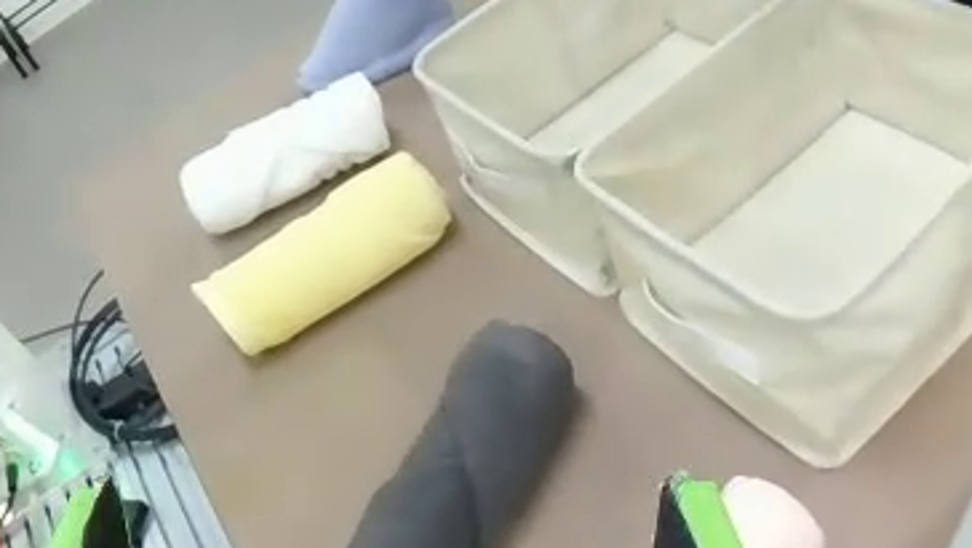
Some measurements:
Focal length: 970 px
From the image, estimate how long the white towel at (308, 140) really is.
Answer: Approx. 214 mm.
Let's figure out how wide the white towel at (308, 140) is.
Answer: Approx. 79 mm.
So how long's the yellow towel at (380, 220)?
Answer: Approx. 212 mm.
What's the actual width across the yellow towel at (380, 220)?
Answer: Approx. 80 mm.
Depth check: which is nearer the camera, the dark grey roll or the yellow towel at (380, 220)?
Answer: The dark grey roll.
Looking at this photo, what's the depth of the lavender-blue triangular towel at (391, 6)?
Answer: Approx. 1009 mm.
